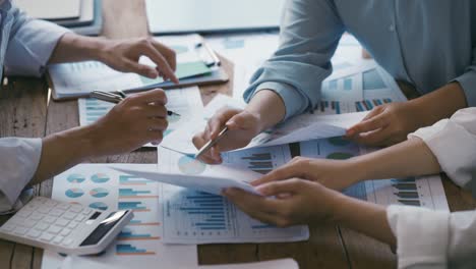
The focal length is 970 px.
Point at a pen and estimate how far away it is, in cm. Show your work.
Position in the image: (117, 99)
Edges: (91, 93), (179, 114)
Apparent size = √((179 - 91)² + (114 - 93)²) = 90 px
Physical size ≈ 12.8 cm
Depth = focal length · physical size / apparent size = 970 · 12.8 / 90 = 138.0 cm
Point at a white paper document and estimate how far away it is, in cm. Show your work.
Position in the image: (275, 135)
Edges: (161, 145), (364, 116)
Apparent size = √((364 - 161)² + (145 - 116)²) = 205 px
Physical size ≈ 29.2 cm
Depth = focal length · physical size / apparent size = 970 · 29.2 / 205 = 138.2 cm
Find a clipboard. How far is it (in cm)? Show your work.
Position in the image: (185, 77)
Edges: (51, 88), (220, 65)
Apparent size = √((220 - 51)² + (88 - 65)²) = 171 px
Physical size ≈ 27.1 cm
Depth = focal length · physical size / apparent size = 970 · 27.1 / 171 = 153.7 cm
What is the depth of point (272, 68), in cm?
145.0
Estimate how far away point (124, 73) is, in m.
1.541
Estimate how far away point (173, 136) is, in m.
1.389
